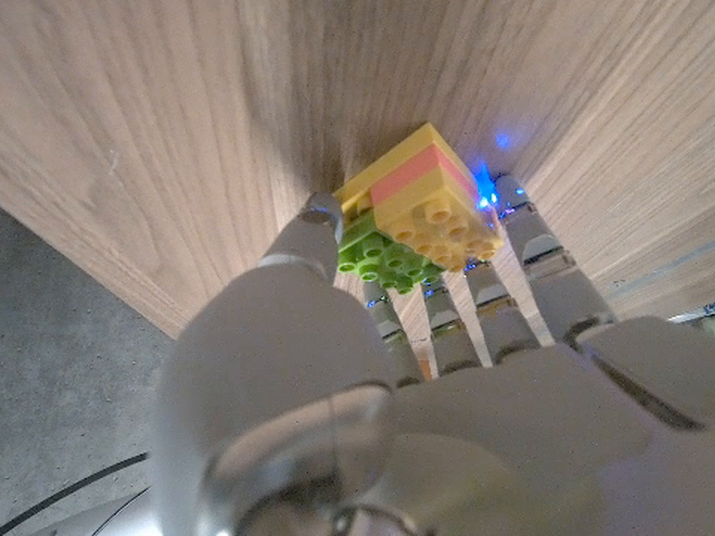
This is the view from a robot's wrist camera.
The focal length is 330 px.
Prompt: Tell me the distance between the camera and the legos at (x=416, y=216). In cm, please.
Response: 12.7 centimeters

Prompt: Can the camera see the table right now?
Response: yes

